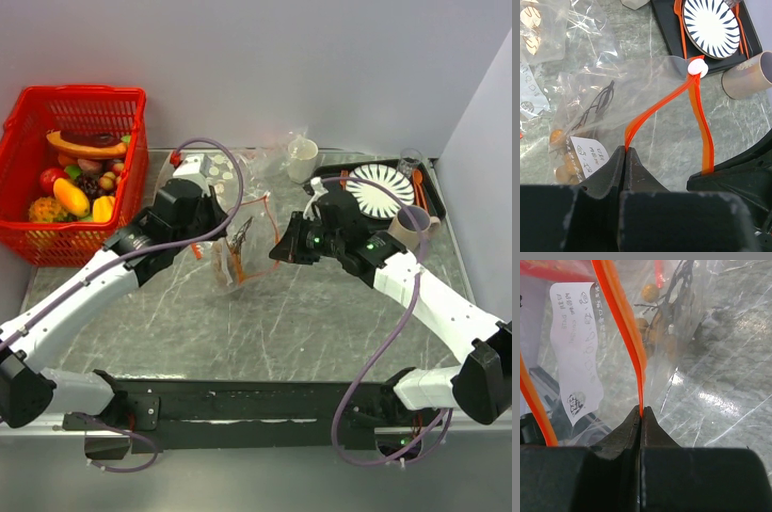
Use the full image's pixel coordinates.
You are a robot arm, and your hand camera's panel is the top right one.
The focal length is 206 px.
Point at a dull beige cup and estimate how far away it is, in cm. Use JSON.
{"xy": [752, 76], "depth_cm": 47.8}
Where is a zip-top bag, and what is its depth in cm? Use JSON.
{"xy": [626, 78], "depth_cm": 44.6}
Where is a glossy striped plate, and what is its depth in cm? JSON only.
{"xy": [713, 23], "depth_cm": 57.7}
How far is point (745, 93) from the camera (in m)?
0.526
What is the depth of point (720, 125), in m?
0.535
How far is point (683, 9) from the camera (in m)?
0.527
